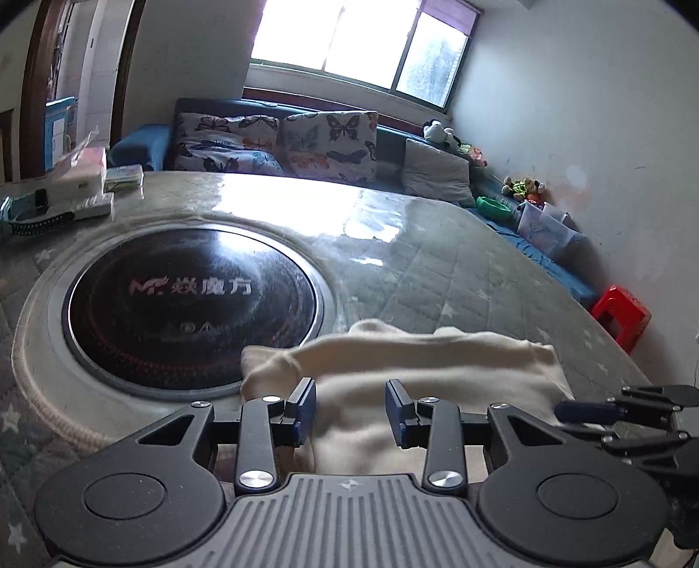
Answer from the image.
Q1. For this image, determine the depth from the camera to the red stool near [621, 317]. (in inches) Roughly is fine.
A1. 49

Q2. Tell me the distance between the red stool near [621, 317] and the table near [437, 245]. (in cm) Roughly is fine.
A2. 151

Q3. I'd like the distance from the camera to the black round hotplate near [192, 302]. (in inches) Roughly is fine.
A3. 9

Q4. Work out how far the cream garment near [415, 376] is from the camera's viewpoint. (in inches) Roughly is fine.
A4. 8

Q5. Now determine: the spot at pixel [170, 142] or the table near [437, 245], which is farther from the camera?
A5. spot at pixel [170, 142]

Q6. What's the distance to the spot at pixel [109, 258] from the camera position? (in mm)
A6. 242

